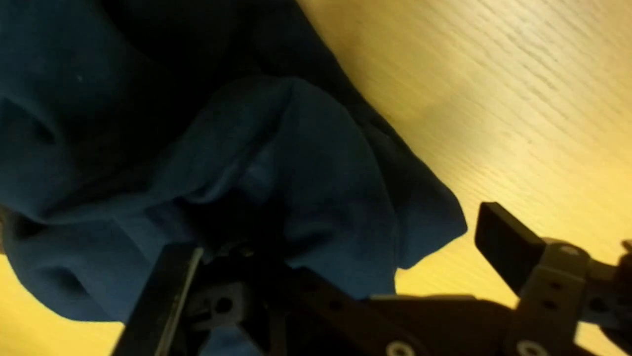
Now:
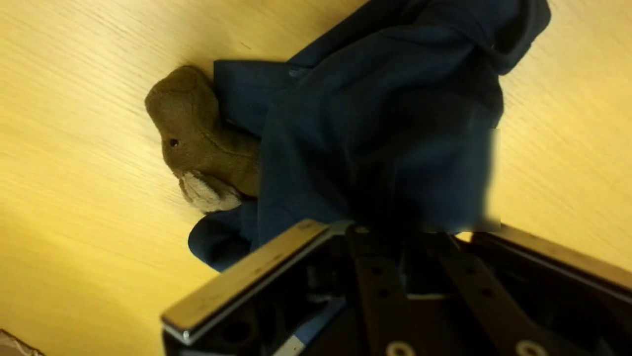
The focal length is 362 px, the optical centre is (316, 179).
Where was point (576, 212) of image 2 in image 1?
out of view
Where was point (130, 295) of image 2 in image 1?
out of view
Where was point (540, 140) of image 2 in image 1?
hidden
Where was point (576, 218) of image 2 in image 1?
out of view
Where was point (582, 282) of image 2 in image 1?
on the gripper
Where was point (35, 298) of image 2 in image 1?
out of view
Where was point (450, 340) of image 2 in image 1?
on the gripper
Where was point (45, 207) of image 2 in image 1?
[66, 336]
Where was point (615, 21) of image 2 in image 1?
out of view
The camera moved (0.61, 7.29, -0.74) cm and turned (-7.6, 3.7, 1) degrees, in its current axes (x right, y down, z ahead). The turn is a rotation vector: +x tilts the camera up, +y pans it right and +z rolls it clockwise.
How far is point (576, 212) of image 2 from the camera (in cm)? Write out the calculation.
Match in image 1: out of view, so can't triangulate
Estimated depth ≈ 35.9 cm
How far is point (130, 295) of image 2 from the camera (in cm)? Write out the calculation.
Match in image 1: out of view, so can't triangulate
Estimated depth ≈ 39.3 cm
